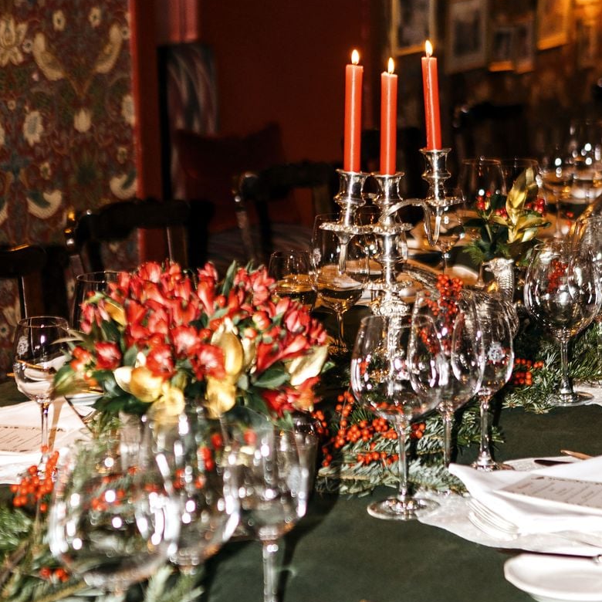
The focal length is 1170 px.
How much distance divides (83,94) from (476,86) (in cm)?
296

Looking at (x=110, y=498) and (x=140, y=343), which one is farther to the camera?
(x=140, y=343)

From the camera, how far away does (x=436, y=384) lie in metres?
1.34

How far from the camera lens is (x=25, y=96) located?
11.7ft

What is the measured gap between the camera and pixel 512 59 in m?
6.55

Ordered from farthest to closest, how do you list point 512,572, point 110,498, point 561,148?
point 561,148 → point 512,572 → point 110,498

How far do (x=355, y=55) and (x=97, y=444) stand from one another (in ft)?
2.78

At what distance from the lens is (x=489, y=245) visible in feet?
6.72

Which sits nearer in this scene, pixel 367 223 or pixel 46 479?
pixel 46 479

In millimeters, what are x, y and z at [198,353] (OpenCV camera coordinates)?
(-107, 55, 1226)

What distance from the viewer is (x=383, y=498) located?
1.40 metres

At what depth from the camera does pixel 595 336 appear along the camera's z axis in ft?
6.43

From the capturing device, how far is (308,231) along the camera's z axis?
14.6 feet

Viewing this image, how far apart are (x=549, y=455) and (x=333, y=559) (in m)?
0.44

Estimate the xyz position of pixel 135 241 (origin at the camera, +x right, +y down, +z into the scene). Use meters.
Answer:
(-0.58, -0.21, 4.11)

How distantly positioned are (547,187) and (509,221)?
1.41 meters

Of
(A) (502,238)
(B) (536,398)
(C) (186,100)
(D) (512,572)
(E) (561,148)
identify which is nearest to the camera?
(D) (512,572)

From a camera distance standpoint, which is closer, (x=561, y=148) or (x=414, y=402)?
(x=414, y=402)

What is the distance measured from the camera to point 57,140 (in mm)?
3710

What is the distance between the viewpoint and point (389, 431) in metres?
1.49

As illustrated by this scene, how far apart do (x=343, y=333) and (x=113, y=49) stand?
2.18 metres

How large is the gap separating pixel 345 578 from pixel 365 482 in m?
0.23

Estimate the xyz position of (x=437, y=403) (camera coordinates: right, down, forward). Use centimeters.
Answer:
(16, 12, 136)
